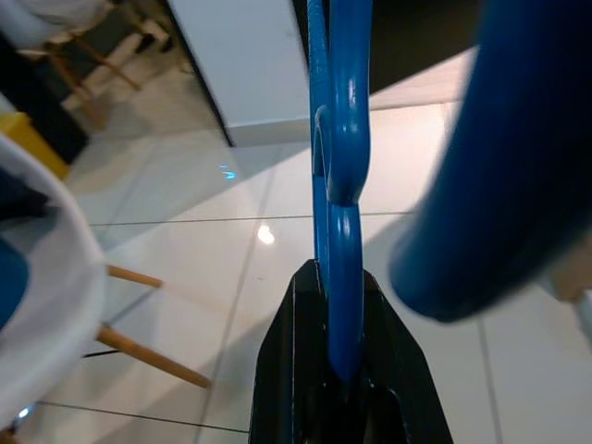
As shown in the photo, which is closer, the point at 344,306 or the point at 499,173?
the point at 344,306

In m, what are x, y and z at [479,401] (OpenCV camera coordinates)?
(0.333, 0.348, 0.688)

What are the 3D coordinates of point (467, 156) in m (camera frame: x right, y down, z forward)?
(0.045, -0.015, 0.099)

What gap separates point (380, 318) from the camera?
0.253 feet

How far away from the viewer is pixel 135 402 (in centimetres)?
85.3

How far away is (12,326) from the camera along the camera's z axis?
550mm

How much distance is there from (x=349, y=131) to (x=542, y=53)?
2.42 inches

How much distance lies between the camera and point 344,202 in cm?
6.5

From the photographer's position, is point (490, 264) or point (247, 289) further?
point (247, 289)

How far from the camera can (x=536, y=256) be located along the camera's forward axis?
10.7 cm

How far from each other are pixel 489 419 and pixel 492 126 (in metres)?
0.75

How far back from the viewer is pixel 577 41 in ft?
0.30

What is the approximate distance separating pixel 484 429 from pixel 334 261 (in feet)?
2.54

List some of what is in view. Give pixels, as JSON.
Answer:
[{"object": "blue hanger", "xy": [337, 176]}]

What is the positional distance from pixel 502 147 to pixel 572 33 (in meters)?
0.03

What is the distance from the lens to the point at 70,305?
538 mm

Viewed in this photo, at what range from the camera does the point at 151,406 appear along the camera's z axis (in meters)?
0.84

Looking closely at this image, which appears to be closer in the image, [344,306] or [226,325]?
[344,306]
